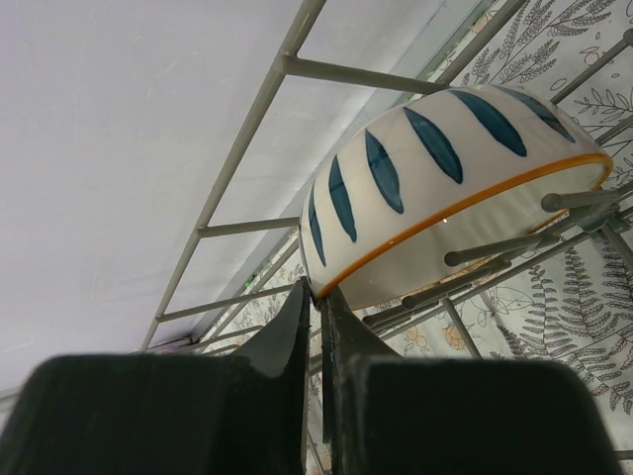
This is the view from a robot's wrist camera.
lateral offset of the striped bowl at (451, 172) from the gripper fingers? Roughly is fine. 0.04 m to the right
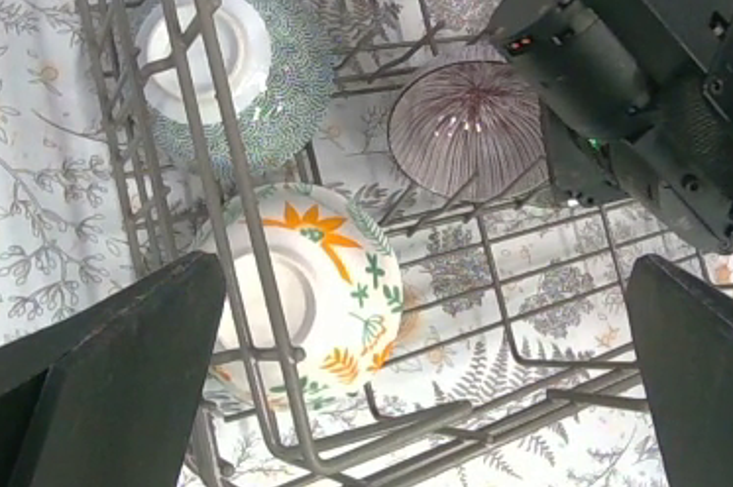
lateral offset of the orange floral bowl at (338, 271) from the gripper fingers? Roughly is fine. 0.05 m to the left
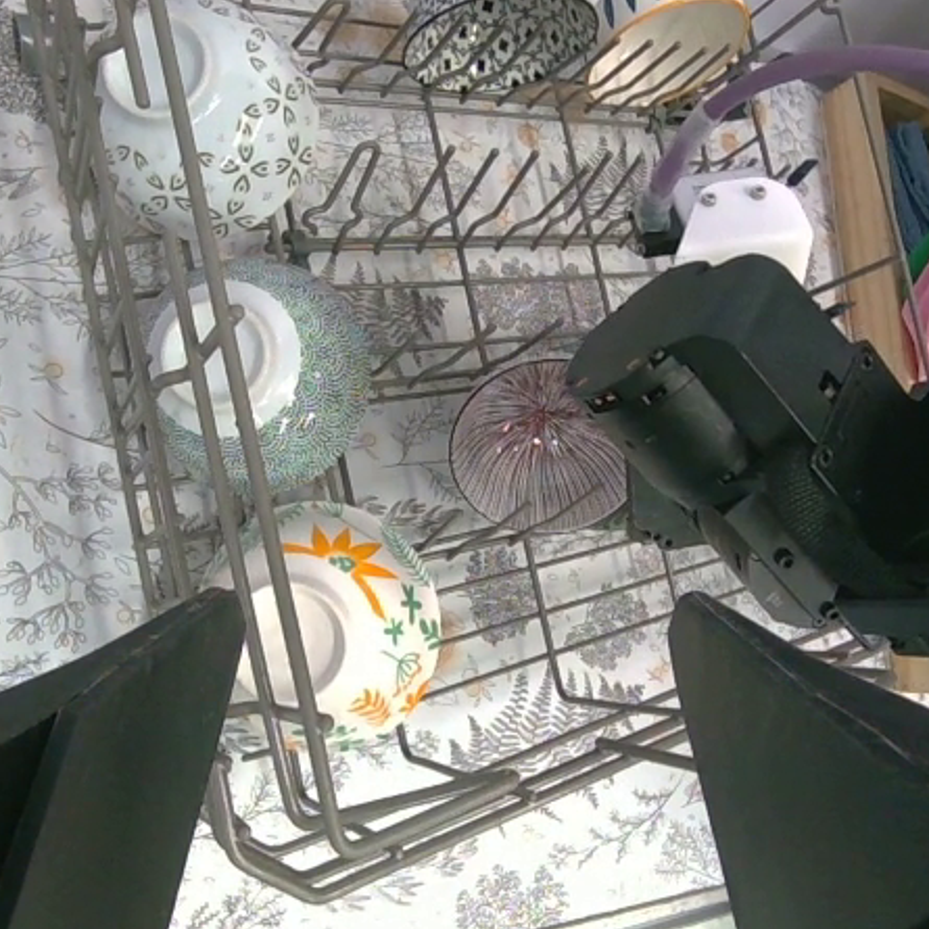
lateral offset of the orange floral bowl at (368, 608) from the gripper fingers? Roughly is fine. 0.04 m to the left
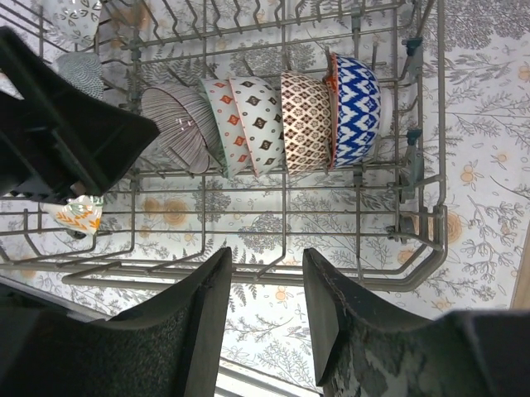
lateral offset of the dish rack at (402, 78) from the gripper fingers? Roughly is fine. 0.16 m to the right
